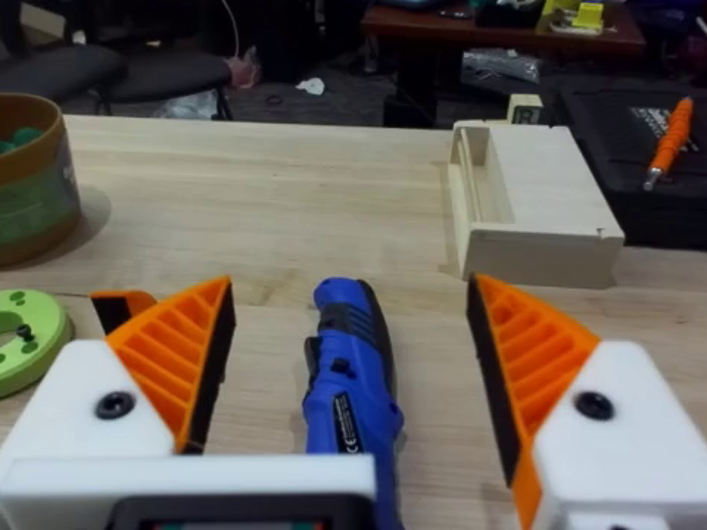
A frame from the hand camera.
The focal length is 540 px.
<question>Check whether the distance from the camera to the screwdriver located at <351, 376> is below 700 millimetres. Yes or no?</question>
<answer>yes</answer>
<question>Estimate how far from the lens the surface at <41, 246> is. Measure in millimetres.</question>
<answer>441 millimetres</answer>
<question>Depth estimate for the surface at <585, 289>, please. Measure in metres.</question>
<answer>0.429 metres</answer>
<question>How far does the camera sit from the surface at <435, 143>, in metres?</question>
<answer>0.616 metres</answer>
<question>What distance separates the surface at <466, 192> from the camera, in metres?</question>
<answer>0.496 metres</answer>
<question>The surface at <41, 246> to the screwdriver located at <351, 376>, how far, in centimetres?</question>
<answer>29.9 centimetres</answer>
